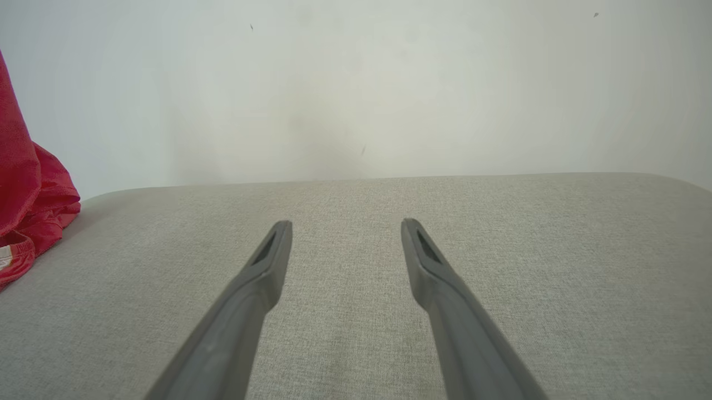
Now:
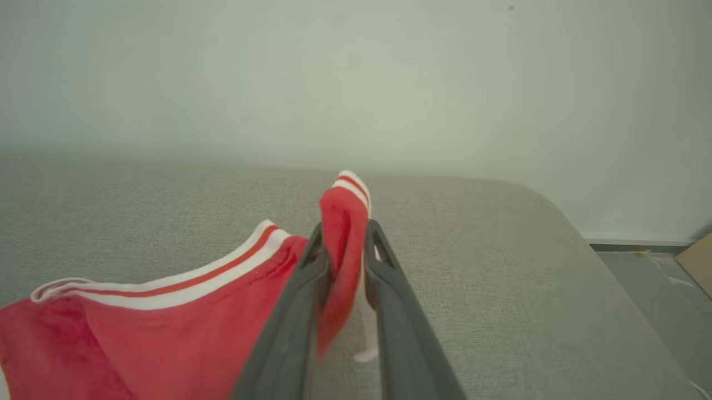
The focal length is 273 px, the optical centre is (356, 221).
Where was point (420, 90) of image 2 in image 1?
[519, 102]
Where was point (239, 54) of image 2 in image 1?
[363, 97]
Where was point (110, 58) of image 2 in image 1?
[273, 114]
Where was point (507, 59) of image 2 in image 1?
[604, 60]
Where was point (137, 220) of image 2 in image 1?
[300, 202]
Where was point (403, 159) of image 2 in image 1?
[507, 170]
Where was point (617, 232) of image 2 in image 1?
out of view
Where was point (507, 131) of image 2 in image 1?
[619, 130]
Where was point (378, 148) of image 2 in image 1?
[481, 162]
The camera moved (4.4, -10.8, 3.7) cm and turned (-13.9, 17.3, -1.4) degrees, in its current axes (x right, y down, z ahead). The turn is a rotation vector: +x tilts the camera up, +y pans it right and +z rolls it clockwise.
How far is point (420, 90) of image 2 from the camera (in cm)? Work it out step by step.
In image 1: (519, 102)
Lens distortion: small
Without the rotation = (519, 102) rotated by (13.9, -17.3, 1.4) degrees = (439, 38)
Disparity in y = 38 - 90 = -52 px
Pixels from centre = 38 - 221 = -183 px
Depth = (focal length * move down - pixels from centre * move ahead) / disparity = (273 * (-10.8) - (-183) * 3.7) / (-52) = (-2948.4 - (-677.1)) / (-52) = -2271.3 / (-52) = 43.7 cm
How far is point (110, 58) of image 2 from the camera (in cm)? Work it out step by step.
In image 1: (273, 114)
Lens distortion: too large to triangulate
Depth by eye ≈ 37.5 cm
